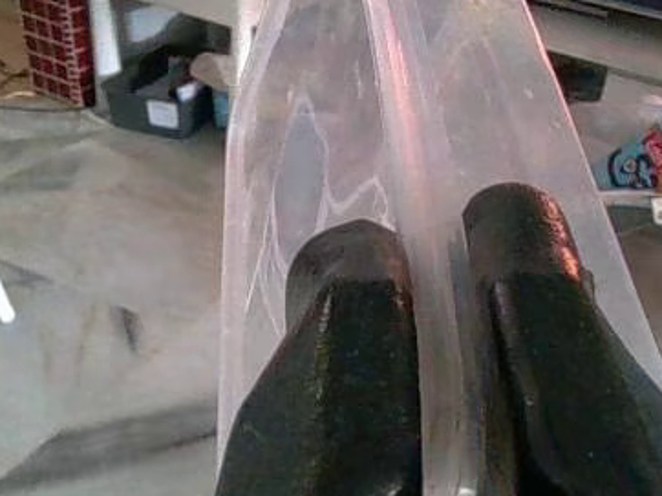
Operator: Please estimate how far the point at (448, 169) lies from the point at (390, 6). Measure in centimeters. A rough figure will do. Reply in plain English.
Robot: Measured in 3D, the distance from the point at (448, 169) to the point at (390, 6) is 4 centimeters.
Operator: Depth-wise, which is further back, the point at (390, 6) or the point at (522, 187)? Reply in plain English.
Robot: Depth comparison of the point at (390, 6) and the point at (522, 187): the farther is the point at (390, 6).
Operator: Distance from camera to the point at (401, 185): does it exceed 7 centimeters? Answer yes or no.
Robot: Yes.
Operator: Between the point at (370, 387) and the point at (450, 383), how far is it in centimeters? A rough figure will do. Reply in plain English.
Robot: As the crow flies, the point at (450, 383) to the point at (370, 387) is 2 centimeters.
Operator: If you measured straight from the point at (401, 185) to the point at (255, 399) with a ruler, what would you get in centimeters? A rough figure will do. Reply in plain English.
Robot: The real-world distance between the point at (401, 185) and the point at (255, 399) is approximately 4 centimeters.
